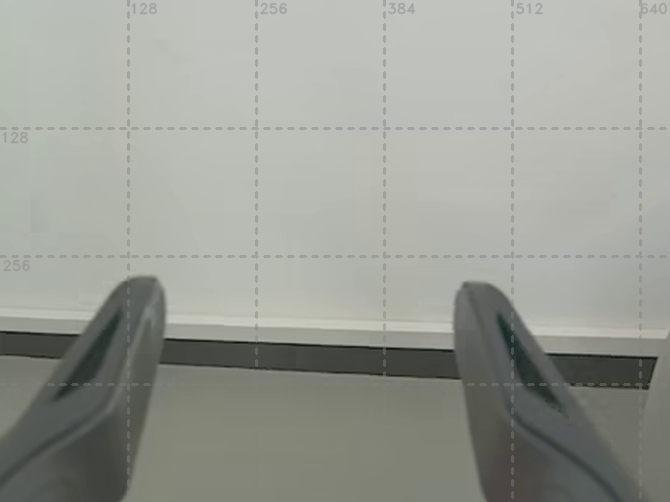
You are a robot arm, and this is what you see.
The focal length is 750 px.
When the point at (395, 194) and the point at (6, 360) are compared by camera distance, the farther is the point at (6, 360).
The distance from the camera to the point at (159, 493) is 72.3 centimeters.
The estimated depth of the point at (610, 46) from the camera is 60.3 centimeters.
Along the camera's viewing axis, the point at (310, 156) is 70.8 centimeters out.
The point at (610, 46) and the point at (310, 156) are 28.0 centimeters apart.
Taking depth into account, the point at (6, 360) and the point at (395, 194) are 55.8 centimeters apart.
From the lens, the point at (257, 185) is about 73.5 centimeters away.
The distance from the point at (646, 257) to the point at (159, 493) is 52.5 centimeters.
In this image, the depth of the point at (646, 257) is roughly 69.8 centimeters.
